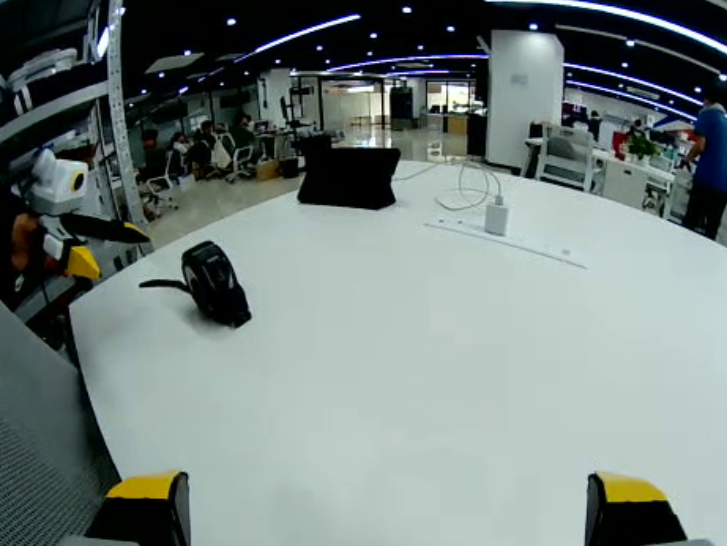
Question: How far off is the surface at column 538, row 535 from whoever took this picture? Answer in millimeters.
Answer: The surface at column 538, row 535 has a depth from the camera of 137 millimeters.

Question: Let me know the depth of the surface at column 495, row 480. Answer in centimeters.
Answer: Looking through the camera, the surface at column 495, row 480 is about 18.0 centimeters away.

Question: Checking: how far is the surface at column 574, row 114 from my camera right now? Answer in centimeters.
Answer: The z-distance from the camera to the surface at column 574, row 114 is 478.4 centimeters.

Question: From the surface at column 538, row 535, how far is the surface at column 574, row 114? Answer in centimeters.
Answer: The Euclidean distance from the surface at column 538, row 535 to the surface at column 574, row 114 measures 674.6 centimeters.

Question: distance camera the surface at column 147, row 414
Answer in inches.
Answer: In camera coordinates, the surface at column 147, row 414 has a depth of 9.7 inches.

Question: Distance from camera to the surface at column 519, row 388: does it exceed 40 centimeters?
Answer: no

